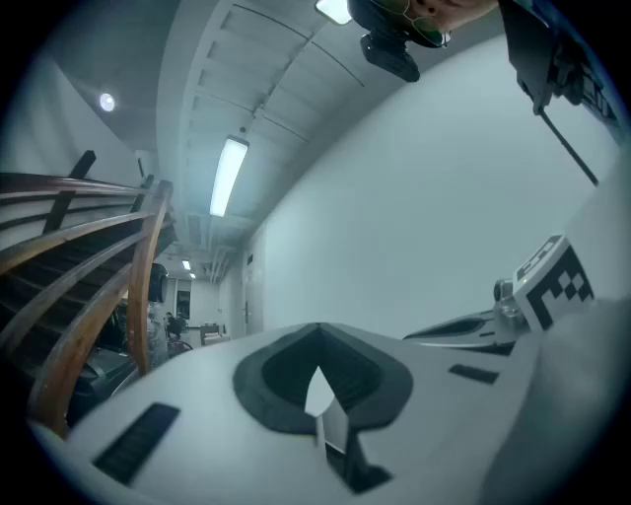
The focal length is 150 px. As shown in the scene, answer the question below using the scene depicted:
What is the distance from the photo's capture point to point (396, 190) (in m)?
0.554

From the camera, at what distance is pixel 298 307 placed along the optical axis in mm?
982

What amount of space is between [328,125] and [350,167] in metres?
0.586

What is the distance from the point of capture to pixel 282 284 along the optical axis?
46.71 inches

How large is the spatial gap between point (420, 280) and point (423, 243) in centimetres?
13.2

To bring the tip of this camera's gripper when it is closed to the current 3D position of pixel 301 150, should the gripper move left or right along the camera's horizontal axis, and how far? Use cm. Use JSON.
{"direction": "left", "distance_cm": 15.3}

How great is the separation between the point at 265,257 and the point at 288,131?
123.7cm

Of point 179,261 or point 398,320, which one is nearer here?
point 398,320

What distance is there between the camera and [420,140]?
18.47 inches

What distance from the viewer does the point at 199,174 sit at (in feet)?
4.185

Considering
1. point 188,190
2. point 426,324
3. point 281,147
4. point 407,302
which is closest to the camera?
point 426,324

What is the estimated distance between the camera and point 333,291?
757 mm

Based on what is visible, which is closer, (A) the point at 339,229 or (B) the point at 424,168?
(B) the point at 424,168

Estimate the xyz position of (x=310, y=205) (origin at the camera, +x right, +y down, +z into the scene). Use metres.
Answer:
(-0.044, -0.331, 1.027)

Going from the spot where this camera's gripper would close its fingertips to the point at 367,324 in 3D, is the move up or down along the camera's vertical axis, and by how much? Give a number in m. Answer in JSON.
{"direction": "down", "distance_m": 0.258}

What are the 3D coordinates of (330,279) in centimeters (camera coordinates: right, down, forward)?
(7.7, 14.7, 78.5)

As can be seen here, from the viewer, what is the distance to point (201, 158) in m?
1.110

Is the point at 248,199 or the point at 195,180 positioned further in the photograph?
the point at 248,199

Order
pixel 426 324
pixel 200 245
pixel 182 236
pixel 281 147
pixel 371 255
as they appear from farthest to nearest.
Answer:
pixel 200 245 > pixel 182 236 > pixel 281 147 > pixel 371 255 > pixel 426 324

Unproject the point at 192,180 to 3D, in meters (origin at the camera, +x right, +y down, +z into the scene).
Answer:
(-1.409, -0.826, 1.315)

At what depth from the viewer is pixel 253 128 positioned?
0.983m

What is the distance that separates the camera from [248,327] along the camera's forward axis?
1.826 metres

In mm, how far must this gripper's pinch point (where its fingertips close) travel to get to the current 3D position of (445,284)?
492

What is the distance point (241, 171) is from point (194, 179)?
1.891ft

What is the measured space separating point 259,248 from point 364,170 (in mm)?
1446

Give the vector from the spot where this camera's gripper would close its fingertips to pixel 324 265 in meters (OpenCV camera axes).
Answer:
(0.040, 0.023, 0.726)

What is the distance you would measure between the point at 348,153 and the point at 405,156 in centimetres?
37.5
